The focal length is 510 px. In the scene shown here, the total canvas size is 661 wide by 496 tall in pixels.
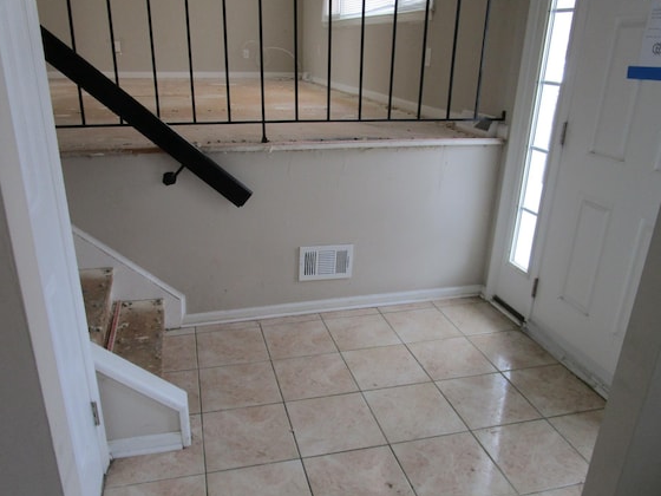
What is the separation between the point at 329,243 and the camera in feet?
8.81

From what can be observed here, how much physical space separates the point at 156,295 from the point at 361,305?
3.58 ft

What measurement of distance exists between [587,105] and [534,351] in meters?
1.14

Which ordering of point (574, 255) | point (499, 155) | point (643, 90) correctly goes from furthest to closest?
point (499, 155) → point (574, 255) → point (643, 90)

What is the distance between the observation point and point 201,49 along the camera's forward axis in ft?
17.4

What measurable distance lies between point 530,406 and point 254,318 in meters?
1.38

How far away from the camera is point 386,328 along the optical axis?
2.66 m

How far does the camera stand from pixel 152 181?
232cm

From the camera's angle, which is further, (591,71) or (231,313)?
(231,313)

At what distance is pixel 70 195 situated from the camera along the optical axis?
2239mm

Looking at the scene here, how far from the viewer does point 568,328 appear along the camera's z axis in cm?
238

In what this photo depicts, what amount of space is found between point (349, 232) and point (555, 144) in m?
1.06

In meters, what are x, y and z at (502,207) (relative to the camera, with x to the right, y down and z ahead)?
(0.92, -0.22, 2.79)

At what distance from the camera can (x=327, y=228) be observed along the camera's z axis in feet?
8.68

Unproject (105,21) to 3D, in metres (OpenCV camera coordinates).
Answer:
(-2.19, -2.20, 5.00)

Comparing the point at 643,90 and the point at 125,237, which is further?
the point at 125,237

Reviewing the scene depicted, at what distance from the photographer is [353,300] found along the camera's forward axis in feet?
9.32

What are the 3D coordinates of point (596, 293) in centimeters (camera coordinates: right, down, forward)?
(113, 19, 220)

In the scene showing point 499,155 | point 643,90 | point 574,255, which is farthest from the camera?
point 499,155

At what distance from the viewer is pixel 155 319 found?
2.35 metres

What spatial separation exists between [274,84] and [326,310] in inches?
113

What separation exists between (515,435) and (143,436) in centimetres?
136

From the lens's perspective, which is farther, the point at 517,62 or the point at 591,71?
the point at 517,62
